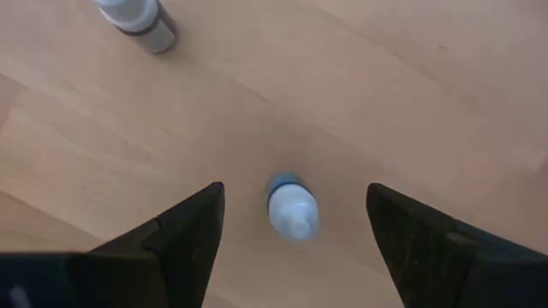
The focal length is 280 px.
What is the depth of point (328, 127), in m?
0.13
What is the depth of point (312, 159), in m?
0.13
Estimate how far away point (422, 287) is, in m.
0.08
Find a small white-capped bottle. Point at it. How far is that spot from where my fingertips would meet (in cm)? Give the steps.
Where the fingertips would meet: pixel (300, 201), depth ≈ 10.9 cm
Small white-capped bottle: pixel (292, 206), depth ≈ 9.4 cm
Forward = object depth - fingertip depth = 9.4 - 10.9 = -1.5 cm
Right of the fingertips ≈ -0.4 cm
Down from the fingertips ≈ -0.1 cm
Straight-line distance = sqrt(forward^2 + right^2 + down^2) = sqrt((-1.5)^2 + (-0.4)^2 + (-0.1)^2) = 1.6 cm
